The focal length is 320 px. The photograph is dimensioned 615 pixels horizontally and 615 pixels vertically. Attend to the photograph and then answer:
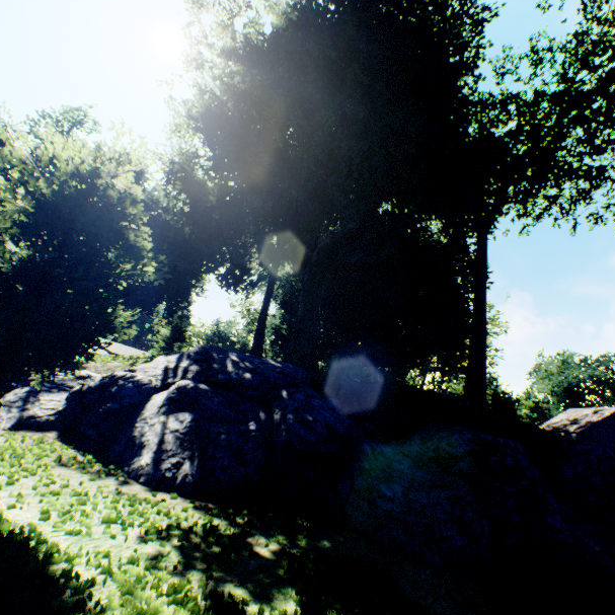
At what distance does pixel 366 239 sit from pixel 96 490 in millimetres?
28823

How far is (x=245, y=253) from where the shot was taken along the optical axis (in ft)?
82.2

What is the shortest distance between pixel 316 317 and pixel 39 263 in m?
22.2

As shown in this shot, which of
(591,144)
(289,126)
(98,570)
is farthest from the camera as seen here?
(289,126)

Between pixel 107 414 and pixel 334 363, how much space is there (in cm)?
873

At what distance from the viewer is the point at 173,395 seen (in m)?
7.17

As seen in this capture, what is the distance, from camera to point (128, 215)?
17.9 ft

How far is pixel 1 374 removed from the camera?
3.96 metres

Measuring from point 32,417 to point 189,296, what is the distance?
124 feet

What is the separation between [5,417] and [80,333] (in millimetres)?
5259

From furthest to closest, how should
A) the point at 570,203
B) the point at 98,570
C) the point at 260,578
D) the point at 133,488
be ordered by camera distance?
1. the point at 570,203
2. the point at 133,488
3. the point at 260,578
4. the point at 98,570

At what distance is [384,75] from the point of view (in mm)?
16592

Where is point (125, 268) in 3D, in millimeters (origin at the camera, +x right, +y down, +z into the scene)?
(-2795, -589, 5028)

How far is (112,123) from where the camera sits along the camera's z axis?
15.7ft

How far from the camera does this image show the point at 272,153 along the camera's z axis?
23.4m

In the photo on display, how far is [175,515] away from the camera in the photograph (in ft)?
15.3

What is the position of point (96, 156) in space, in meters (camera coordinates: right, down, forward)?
(-3.09, -2.21, 4.83)

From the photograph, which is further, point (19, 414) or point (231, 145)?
point (231, 145)

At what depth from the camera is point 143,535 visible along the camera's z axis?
3.92m

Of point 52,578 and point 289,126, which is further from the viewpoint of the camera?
point 289,126

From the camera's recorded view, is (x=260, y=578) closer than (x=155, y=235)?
Yes

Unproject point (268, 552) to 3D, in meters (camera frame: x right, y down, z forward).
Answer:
(-0.49, 3.16, 4.16)

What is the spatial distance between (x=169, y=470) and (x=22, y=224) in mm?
4425
